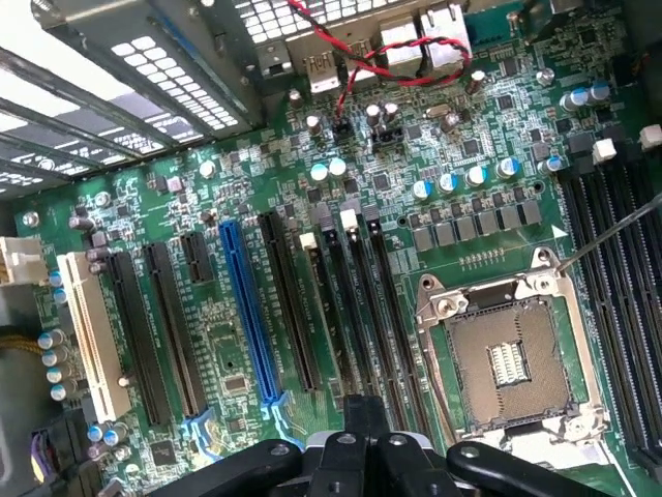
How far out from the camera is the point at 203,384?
0.211 m

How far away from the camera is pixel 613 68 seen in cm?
19.1

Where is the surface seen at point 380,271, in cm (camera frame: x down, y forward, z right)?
(0.9, 19.7, 2.4)

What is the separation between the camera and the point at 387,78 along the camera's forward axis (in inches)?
7.44

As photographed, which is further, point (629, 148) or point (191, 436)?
point (191, 436)

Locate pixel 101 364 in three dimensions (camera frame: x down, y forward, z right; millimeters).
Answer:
(55, 199, -113)

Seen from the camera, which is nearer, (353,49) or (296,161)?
(353,49)

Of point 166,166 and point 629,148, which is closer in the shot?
point 629,148

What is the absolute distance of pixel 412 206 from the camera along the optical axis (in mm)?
200

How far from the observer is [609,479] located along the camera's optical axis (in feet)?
0.639

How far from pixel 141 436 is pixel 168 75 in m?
0.182

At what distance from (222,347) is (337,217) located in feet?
0.292

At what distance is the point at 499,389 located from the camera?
0.197 meters

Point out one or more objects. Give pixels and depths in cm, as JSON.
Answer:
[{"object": "motherboard", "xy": [206, 198], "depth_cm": 20.9}, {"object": "empty processor socket", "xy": [506, 362], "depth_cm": 19.8}]

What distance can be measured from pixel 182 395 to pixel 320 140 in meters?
0.144

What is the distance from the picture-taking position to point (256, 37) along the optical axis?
6.36 inches

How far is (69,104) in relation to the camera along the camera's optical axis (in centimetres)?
13.7

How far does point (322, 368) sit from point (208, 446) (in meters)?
0.068
